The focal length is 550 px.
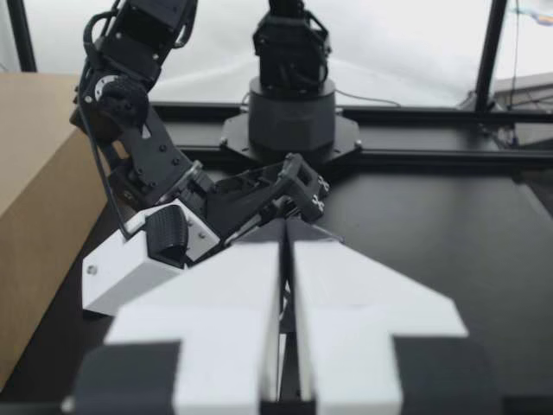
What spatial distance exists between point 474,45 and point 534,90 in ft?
0.895

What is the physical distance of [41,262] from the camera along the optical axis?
1.618 ft

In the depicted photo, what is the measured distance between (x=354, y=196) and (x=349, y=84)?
0.375 metres

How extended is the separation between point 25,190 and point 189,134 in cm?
39.7

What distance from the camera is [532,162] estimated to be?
75.6cm

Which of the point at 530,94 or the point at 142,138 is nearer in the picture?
the point at 142,138

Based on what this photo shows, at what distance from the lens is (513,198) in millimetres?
694

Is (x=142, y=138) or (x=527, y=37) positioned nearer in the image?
(x=142, y=138)

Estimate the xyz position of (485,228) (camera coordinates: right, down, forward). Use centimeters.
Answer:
(22.1, 2.8, 63.5)

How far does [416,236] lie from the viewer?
0.620 m

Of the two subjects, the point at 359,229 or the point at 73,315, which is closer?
the point at 73,315

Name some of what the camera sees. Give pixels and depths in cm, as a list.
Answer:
- box (35, 190): 47.8 cm

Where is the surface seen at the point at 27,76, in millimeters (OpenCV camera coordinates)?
(-328, -158, 678)

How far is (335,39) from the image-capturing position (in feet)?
3.137

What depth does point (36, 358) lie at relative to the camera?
1.504 feet

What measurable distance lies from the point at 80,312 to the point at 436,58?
27.17 inches

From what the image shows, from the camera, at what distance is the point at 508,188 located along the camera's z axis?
28.11 inches

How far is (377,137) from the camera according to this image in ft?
2.763
